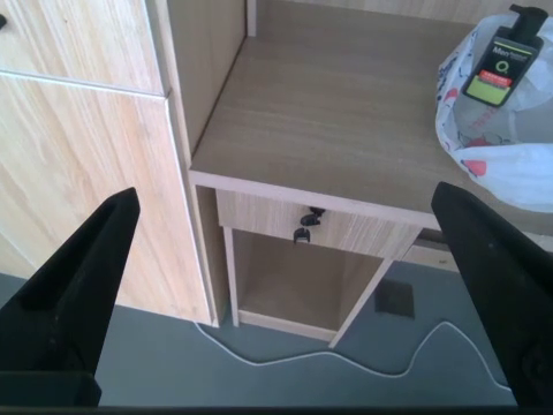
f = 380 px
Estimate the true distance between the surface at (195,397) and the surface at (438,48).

The real-world distance between the surface at (195,397) and the surface at (438,48) is approximately 932 millimetres.

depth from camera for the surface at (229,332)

The surface at (229,332) has a depth from the camera of 1039 millimetres.

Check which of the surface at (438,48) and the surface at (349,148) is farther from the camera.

As for the surface at (438,48) and the surface at (349,148), the farther away is the surface at (438,48).

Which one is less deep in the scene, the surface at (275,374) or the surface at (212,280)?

Of the surface at (275,374) and the surface at (212,280), the one in front from the camera's view is the surface at (212,280).

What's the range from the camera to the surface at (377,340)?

From where the picture was taken, the surface at (377,340) is about 1059 millimetres away.

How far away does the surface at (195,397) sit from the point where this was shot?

The z-distance from the camera to the surface at (195,397) is 940 millimetres.

